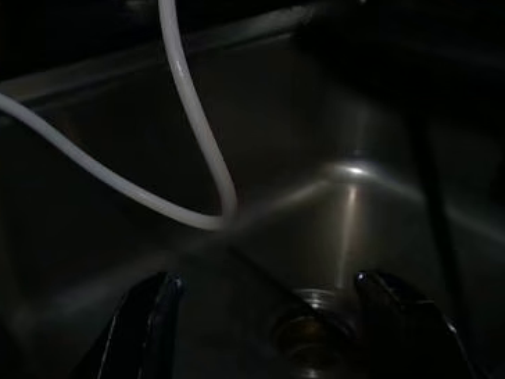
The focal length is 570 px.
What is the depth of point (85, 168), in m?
0.451
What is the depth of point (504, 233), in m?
0.583
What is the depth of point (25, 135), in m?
0.429
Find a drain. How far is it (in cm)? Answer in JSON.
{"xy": [321, 353], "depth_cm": 50.7}
